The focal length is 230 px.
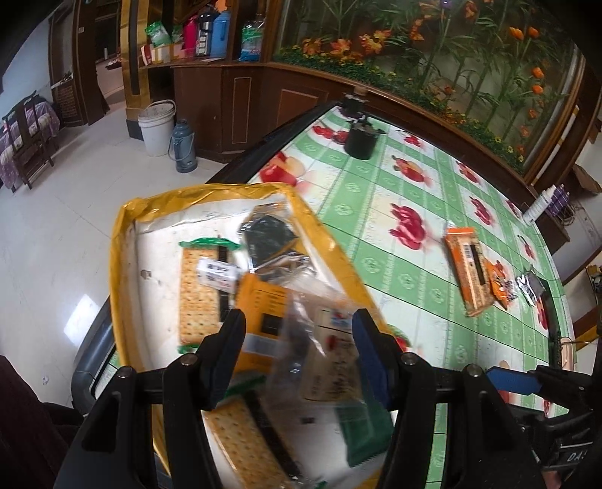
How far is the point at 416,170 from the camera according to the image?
1.403ft

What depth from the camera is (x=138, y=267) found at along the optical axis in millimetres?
179

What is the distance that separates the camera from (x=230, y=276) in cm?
16.5

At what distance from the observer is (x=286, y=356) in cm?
13.9

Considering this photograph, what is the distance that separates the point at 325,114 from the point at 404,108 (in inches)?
32.99

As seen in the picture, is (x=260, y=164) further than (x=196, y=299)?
Yes

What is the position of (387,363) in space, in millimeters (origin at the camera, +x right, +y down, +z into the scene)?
(32, 40, 72)

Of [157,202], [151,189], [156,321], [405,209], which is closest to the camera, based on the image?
[156,321]

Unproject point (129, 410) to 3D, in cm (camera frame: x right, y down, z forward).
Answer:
(-5.2, 4.8, 4.4)

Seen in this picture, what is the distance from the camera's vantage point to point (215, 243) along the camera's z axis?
0.205m

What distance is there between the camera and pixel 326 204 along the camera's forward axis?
0.304m

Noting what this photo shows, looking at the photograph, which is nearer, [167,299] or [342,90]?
[167,299]

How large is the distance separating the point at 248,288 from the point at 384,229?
20.6 centimetres

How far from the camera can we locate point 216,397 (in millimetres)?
65

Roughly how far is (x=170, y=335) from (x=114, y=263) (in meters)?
0.073

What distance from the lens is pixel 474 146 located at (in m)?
0.940
